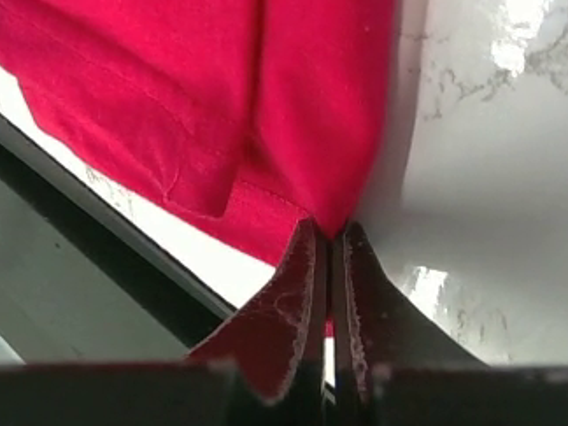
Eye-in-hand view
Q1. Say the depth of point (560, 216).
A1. 11.4 cm.

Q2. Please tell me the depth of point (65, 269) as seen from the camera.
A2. 27.2 cm.

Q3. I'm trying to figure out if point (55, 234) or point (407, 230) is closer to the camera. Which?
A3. Point (407, 230).

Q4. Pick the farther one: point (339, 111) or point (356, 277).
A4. Point (339, 111).

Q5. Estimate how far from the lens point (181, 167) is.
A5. 17.0 cm.

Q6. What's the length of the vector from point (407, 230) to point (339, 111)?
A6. 2.9 cm.

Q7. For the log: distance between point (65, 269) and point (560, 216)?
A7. 20.5 cm.

